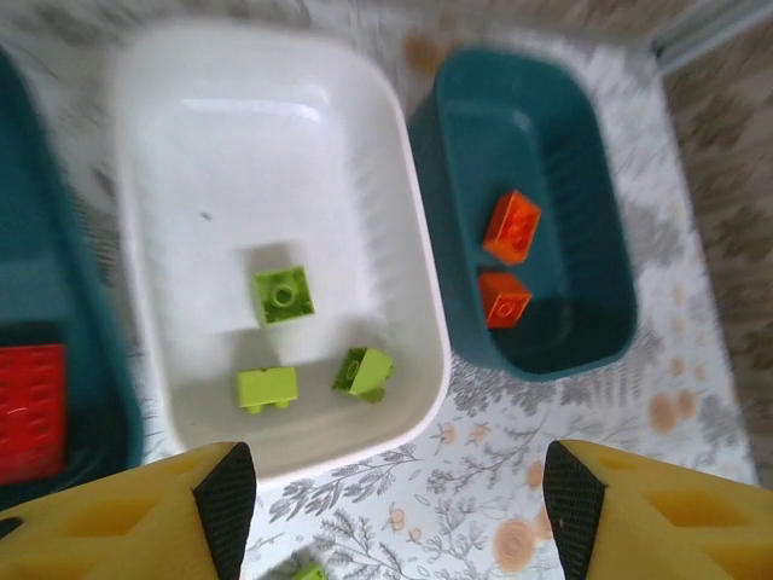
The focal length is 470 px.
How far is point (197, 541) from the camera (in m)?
0.070
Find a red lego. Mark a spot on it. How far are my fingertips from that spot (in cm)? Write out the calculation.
Where the fingertips would meet: at (399, 463), depth ≈ 9.4 cm
Red lego: at (30, 369), depth ≈ 22.6 cm
Ahead = object depth − fingertip depth = 22.6 − 9.4 = 13.2 cm
Right of the fingertips ≈ -17.7 cm
Down from the fingertips ≈ 0.4 cm
Distance = √(ahead² + right² + down²) = √(13.2² + (-17.7)² + 0.4²) = 22.1 cm
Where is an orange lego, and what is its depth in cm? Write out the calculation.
Pixel: (511, 230)
Edges: (500, 260), (524, 196)
Size in pixels = √((524 − 500)² + (260 − 196)²) = 68 px
Actual size ≈ 5.8 cm
Depth = focal length × actual size ÷ size in pixels = 470 × 5.8 ÷ 68 = 40.1 cm
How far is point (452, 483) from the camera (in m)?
0.346
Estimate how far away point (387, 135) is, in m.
0.308
